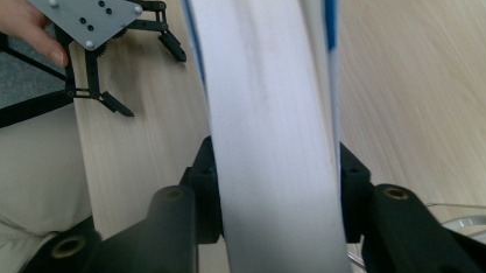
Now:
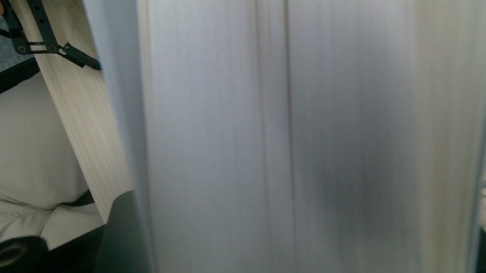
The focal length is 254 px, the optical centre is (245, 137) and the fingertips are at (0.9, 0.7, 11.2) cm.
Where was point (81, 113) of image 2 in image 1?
[101, 150]
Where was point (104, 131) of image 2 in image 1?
[119, 169]
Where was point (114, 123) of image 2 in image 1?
[130, 162]
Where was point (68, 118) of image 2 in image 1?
[89, 153]
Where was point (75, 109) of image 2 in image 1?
[97, 145]
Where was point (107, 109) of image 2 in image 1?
[126, 149]
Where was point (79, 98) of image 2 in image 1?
[103, 137]
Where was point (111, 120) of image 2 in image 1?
[128, 160]
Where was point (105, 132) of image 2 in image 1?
[120, 170]
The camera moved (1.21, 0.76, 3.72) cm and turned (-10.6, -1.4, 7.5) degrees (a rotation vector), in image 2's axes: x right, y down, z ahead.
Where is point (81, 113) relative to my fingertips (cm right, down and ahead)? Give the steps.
Match in image 1: (101, 150)
Lens distortion: small
Without the rotation = (101, 150) rotated by (10.6, 1.4, -7.5) degrees = (109, 121)
Disparity in x = 109 - 81 = 28 px
Pixels from centre = 109 - 245 = -136 px
Depth = (focal length · move right - pixels from centre · move ahead) / disparity = (254 · 1.21 - (-136) · 3.72) / 28 = (307.34 - (-505.92)) / 28 = 813.26 / 28 = 29.0 cm
Right of the camera ≈ -19.0 cm
Down from the camera ≈ -2.7 cm
From the fingertips = (right, down, depth) - fingertips = (-19.0, -2.7, 29.0) - (0.9, 0.7, 11.2) = (-19.9, -3.4, 17.8) cm
Is that point where the fingertips would close? no
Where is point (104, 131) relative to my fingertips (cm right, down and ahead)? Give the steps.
Match in image 1: (119, 169)
Lens distortion: small
Without the rotation = (119, 169) rotated by (10.6, 1.4, -7.5) degrees = (130, 137)
Disparity in x = 130 - 104 = 26 px
Pixels from centre = 130 - 245 = -115 px
Depth = (focal length · move right - pixels from centre · move ahead) / disparity = (254 · 1.21 - (-115) · 3.72) / 26 = (307.34 - (-427.8)) / 26 = 735.14 / 26 = 28.3 cm
Right of the camera = (x - centre x) · depth / focal length = (104 - 245) · 28.3 / 254 = -15.7 cm
Down from the camera = (y - centre y) · depth / focal length = (131 - 137) · 28.3 / 254 = -0.7 cm
From the fingertips = (right, down, depth) - fingertips = (-15.7, -0.7, 28.3) - (0.9, 0.7, 11.2) = (-16.6, -1.4, 17.1) cm
Is that point where the fingertips would close? no
